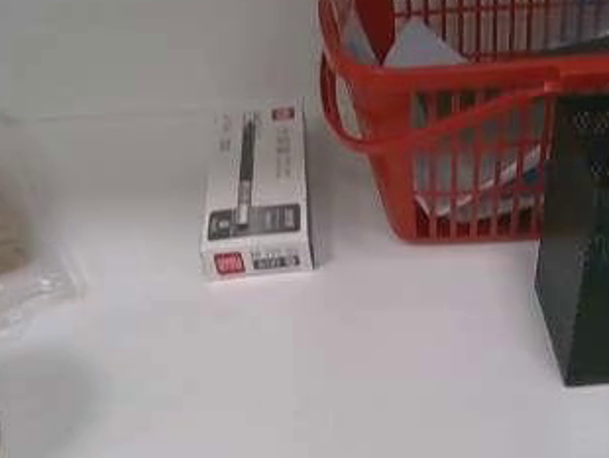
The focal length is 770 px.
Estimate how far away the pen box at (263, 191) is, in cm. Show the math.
Actual size ≈ 5.7 cm
Edge pixels: (206, 196), (308, 188)
Apparent size = √((308 − 206)² + (196 − 188)²) = 102 px
Depth = focal length × actual size / apparent size = 770 × 5.7 / 102 = 43.0 cm
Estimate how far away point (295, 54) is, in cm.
51.9
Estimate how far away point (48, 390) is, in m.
0.365
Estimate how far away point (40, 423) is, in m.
0.350
